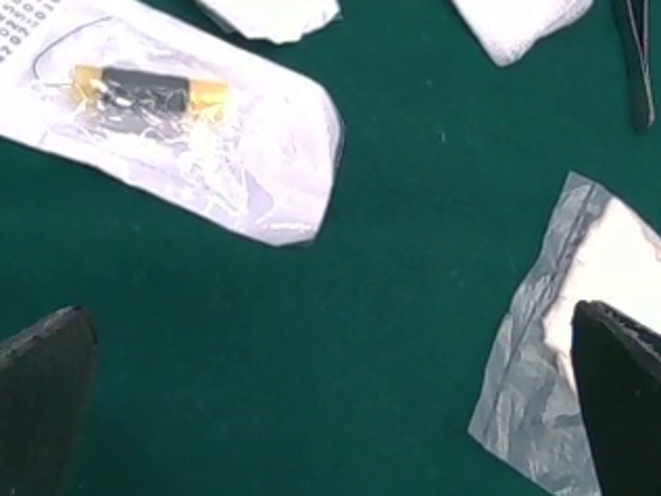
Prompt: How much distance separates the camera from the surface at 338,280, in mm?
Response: Around 240mm.

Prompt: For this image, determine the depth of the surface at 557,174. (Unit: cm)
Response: Around 28.1cm.

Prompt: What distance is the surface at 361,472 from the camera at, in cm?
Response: Around 22.9cm.

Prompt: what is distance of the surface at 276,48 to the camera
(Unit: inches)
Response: Around 9.9in.

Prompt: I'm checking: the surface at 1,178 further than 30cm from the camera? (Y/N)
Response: N.

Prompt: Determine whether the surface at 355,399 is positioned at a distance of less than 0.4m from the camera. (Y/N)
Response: Y.

